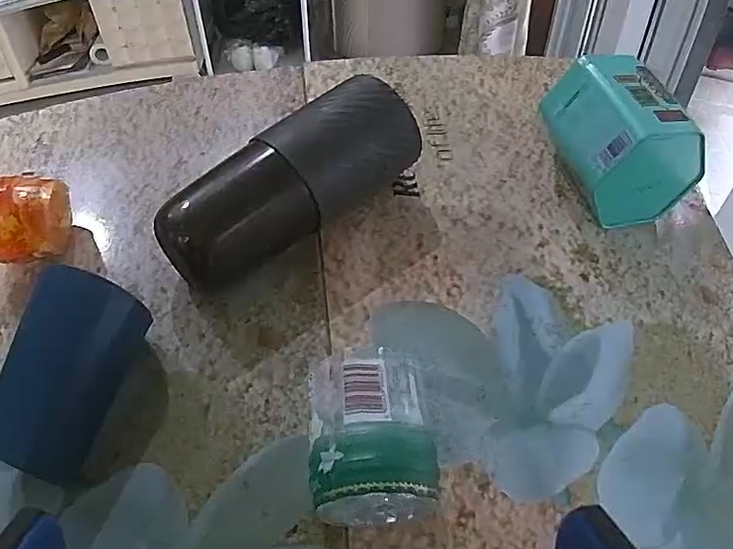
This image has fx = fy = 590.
<question>Suppose the black cylinder @ (353, 137) is centered in the frame; which way should the camera turn to center the orange jar instead, right or left?
A: right
B: left</question>
<answer>B</answer>
<question>If a pointer moved straight across the picture from left to right, would it pass the orange jar before the black cylinder @ (353, 137)?
A: yes
B: no</question>
<answer>A</answer>
